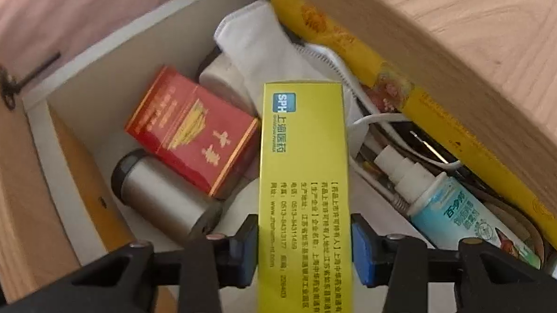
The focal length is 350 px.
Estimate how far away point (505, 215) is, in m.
0.191
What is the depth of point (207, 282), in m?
0.070
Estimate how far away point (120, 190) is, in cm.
20.2
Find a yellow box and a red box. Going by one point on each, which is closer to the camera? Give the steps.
Yellow box: at (305, 277), depth: about 12.2 cm
Red box: at (193, 131), depth: about 21.1 cm
Compare the depths: 12.2 < 21.1
Answer: yellow box
